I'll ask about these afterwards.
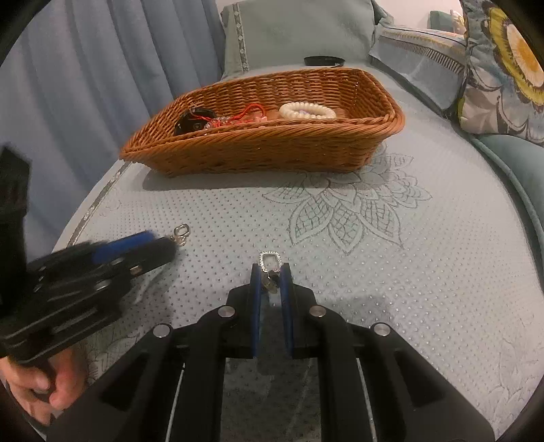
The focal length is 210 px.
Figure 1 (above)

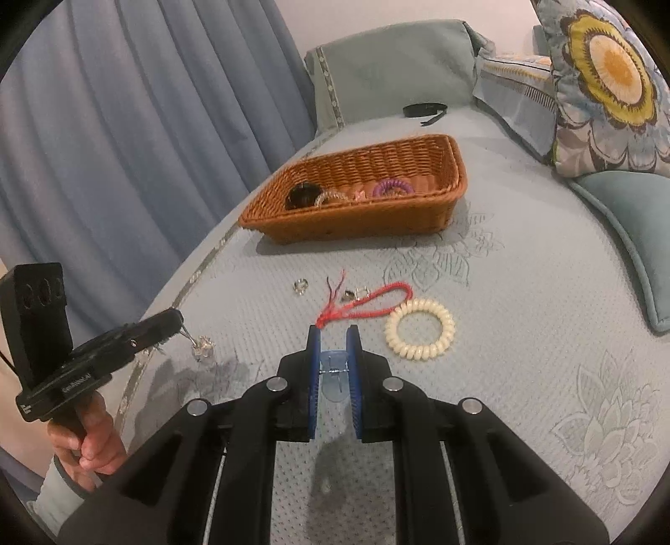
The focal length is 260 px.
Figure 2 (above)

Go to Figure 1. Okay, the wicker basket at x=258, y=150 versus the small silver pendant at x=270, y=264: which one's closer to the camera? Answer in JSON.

{"answer": "small silver pendant"}

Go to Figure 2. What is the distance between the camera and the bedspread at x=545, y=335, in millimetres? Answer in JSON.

{"answer_mm": 147}

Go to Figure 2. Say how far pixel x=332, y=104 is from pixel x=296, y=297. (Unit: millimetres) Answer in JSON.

{"answer_mm": 1101}

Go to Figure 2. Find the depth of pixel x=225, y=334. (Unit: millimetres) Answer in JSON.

{"answer_mm": 270}

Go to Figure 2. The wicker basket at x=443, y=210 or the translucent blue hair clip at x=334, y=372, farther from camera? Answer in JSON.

{"answer": "wicker basket"}

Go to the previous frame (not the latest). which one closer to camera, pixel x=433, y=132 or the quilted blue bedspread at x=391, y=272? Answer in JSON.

{"answer": "quilted blue bedspread at x=391, y=272"}

